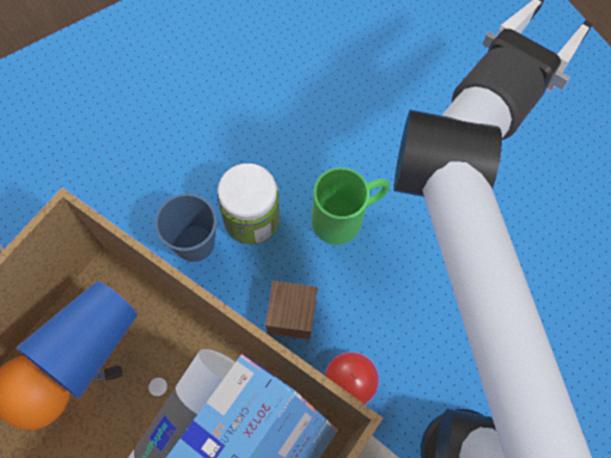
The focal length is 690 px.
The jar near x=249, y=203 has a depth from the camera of 79.3 cm.
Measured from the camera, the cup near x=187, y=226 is 88.3 cm away.
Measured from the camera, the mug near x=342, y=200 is 90.3 cm away.
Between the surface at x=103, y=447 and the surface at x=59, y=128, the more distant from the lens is the surface at x=59, y=128.
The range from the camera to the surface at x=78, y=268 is 85.0 cm.
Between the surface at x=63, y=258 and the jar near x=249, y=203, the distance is 22.2 cm.
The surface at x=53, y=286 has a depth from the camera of 82.1 cm.
